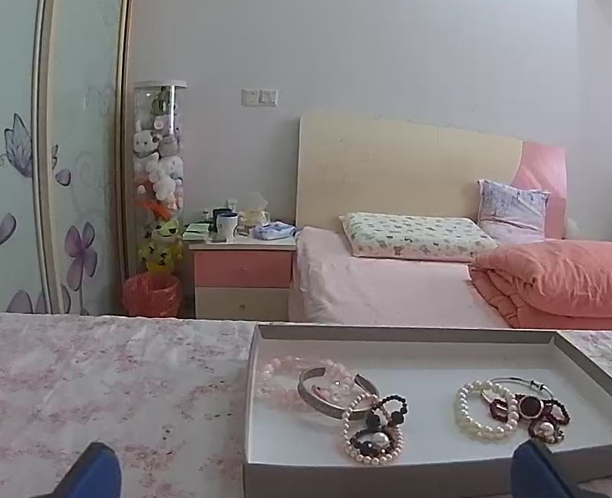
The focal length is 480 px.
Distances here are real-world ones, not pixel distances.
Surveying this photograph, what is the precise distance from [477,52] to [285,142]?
1136mm

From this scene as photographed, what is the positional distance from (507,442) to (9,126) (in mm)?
1454

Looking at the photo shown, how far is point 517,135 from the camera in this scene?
7.815ft

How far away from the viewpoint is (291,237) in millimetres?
2191

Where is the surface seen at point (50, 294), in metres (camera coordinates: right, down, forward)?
(-0.901, 0.134, 1.497)

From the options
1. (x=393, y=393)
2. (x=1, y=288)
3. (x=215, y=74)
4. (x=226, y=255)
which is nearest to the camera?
(x=393, y=393)

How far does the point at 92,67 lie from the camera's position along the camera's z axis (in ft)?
5.775

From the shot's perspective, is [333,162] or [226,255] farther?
[333,162]

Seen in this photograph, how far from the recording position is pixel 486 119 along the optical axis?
2.353 metres

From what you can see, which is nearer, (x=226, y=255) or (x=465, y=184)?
(x=226, y=255)

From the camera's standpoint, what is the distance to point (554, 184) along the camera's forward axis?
7.717 ft

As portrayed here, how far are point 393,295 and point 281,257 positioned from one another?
0.665 m

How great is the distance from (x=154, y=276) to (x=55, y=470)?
194.9 centimetres

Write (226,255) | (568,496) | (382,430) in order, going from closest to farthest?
(568,496)
(382,430)
(226,255)

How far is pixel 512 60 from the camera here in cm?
228.5

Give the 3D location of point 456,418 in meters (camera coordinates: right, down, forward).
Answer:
(0.122, 0.135, 0.352)

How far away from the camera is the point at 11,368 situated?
388 mm

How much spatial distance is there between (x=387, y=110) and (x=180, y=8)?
1170mm

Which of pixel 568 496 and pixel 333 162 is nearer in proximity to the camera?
pixel 568 496

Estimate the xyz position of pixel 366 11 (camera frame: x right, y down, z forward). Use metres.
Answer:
(0.293, -1.219, 2.188)

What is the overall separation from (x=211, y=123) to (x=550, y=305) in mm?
1741

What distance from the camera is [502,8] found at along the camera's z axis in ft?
7.256

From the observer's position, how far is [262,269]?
2.071m
